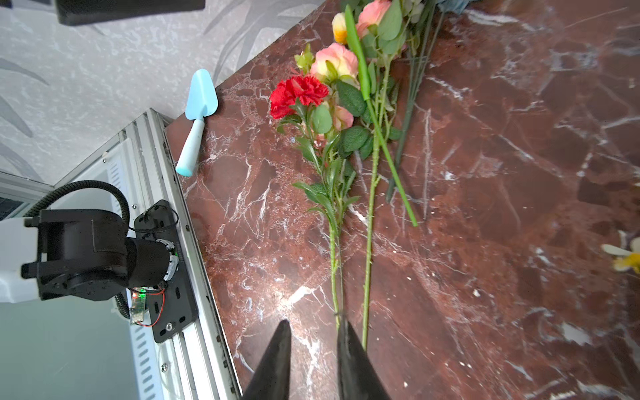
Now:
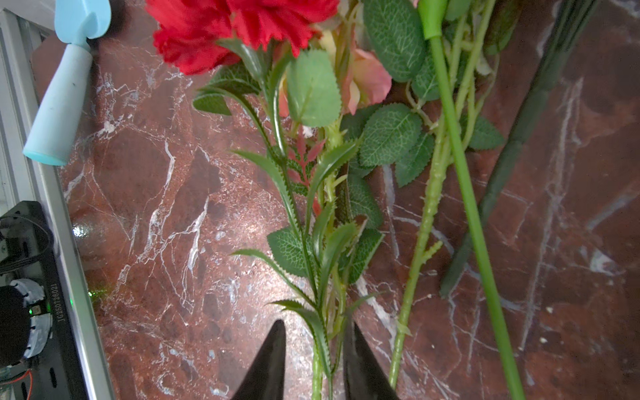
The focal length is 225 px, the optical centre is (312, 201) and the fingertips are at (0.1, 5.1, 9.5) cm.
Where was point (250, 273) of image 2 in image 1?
[294, 213]
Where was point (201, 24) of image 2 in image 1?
[285, 101]
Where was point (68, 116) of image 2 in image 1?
[195, 151]
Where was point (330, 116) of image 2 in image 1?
[328, 127]
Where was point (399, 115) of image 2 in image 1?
[359, 130]
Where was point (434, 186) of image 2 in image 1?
[375, 154]
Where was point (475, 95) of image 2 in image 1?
[387, 118]
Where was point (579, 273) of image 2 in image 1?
[441, 182]
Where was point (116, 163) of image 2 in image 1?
[217, 173]
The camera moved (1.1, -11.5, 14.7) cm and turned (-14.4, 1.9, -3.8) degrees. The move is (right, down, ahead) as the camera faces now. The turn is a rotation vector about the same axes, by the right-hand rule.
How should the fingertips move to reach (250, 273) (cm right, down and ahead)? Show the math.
Match in image 1: (294, 213)
Lens distortion: small
With the camera's turn undone = (294, 213) rotated by (14.4, -1.9, 3.8) degrees = (287, 154)
Disparity in y = 154 - 273 = -119 px
Pixels from centre = 154 - 201 = -47 px
Depth = (focal length * move down - pixels from centre * move ahead) / disparity = (225 * (-11.5) - (-47) * 14.7) / (-119) = (-2587.5 - (-690.9)) / (-119) = -1896.6 / (-119) = 15.9 cm
Right of the camera ~ -4.4 cm
Down from the camera ~ 4.8 cm
From the fingertips = (right, down, depth) - fingertips = (-4.4, 4.8, 15.9) - (0.1, 5.1, 9.5) = (-4.5, -0.3, 6.4) cm
Is that point where the fingertips would close? no
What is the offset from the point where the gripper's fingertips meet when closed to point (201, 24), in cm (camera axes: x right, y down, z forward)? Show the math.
Match in image 1: (285, 101)
Lens distortion: small
With the camera's turn undone = (285, 101) rotated by (14.4, -1.9, 3.8) degrees = (282, 20)
Disparity in x = 282 - 201 = 81 px
Pixels from centre = 282 - 312 = -30 px
Depth = (focal length * move right - pixels from centre * move ahead) / disparity = (225 * 1.1 - (-30) * 14.7) / 81 = (247.5 - (-441)) / 81 = 688.5 / 81 = 8.5 cm
Right of the camera ~ -4.2 cm
Down from the camera ~ -6.3 cm
From the fingertips = (right, down, depth) - fingertips = (-4.2, -6.3, 8.5) - (0.1, 5.1, 9.5) = (-4.3, -11.4, -1.0) cm
Is that point where the fingertips would close? no
